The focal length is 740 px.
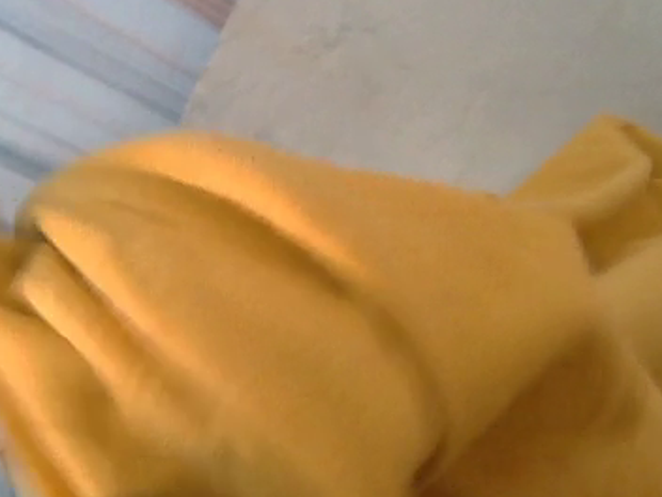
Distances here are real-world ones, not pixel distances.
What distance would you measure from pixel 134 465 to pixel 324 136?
1.428 feet

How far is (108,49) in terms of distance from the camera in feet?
2.336

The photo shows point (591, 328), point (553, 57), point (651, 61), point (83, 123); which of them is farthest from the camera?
point (83, 123)

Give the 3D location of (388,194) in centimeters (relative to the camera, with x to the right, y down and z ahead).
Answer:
(0.7, -0.7, 9.5)

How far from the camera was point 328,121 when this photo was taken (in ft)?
1.661

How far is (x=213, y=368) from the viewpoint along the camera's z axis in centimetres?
7.9

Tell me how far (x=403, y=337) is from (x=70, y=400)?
0.040 metres

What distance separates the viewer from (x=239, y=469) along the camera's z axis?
7.6 centimetres

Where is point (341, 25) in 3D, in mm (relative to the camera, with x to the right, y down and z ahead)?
(6, -160, 540)

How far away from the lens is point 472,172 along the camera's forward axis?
38.9cm

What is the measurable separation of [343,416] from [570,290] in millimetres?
41

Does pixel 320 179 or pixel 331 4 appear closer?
pixel 320 179

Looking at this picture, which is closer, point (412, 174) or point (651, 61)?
point (651, 61)

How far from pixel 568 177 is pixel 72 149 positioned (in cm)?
54.7

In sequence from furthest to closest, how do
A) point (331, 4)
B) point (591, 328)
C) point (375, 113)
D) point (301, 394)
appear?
1. point (331, 4)
2. point (375, 113)
3. point (591, 328)
4. point (301, 394)

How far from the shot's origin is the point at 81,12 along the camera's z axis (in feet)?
2.265

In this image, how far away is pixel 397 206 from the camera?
95 millimetres

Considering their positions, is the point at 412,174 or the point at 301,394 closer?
the point at 301,394

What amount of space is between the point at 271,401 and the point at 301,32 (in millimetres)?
536

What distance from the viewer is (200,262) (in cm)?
8.6

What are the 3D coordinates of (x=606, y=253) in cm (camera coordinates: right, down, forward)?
(9.9, 0.2, 27.6)

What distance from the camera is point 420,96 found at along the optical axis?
1.453 ft

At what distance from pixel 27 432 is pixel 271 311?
3.5 centimetres
